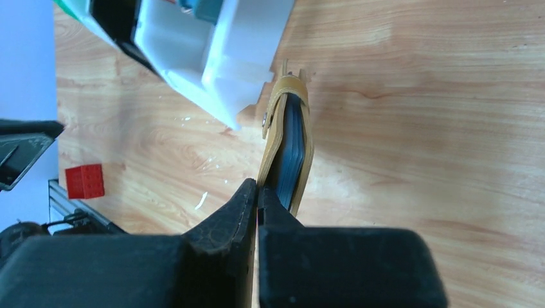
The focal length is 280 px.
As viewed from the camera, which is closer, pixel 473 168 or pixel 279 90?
pixel 279 90

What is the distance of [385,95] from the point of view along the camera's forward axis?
20.7 centimetres

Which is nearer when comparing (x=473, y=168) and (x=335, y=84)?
(x=473, y=168)

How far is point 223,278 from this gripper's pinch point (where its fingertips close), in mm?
95

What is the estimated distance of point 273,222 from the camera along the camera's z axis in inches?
3.43

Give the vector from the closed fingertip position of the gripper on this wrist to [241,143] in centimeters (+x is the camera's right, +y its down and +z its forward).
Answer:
(-2.5, -2.8, 15.1)

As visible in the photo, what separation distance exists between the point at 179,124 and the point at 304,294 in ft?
1.183

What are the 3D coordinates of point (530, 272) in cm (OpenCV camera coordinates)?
(15.6, 7.2, 16.4)

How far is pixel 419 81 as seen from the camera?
193 mm

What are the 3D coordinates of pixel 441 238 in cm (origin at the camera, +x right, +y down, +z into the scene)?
(12.0, 6.0, 19.1)

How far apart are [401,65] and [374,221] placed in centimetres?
12.1

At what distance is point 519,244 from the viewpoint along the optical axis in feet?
0.546

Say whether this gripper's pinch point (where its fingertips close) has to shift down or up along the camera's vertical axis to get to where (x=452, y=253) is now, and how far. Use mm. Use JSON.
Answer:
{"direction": "down", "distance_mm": 51}

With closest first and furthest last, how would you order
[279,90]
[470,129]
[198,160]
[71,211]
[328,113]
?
[279,90]
[470,129]
[328,113]
[198,160]
[71,211]

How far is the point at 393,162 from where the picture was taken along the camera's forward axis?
0.207 meters

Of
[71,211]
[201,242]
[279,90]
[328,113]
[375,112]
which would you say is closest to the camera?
[201,242]

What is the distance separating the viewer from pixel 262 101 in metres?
0.278

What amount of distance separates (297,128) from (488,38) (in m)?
0.140

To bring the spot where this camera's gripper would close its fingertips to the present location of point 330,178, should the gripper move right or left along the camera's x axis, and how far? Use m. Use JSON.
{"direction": "right", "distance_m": 0.058}

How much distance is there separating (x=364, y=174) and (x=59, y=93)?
2.392 ft

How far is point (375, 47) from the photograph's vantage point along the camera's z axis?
0.688 ft

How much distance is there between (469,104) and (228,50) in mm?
169

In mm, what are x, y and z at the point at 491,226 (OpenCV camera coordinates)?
(142, 47, 174)

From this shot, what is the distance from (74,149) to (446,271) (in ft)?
2.321

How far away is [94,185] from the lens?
51.6 cm

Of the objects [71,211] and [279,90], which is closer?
[279,90]

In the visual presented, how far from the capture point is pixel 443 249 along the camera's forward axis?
0.190 meters
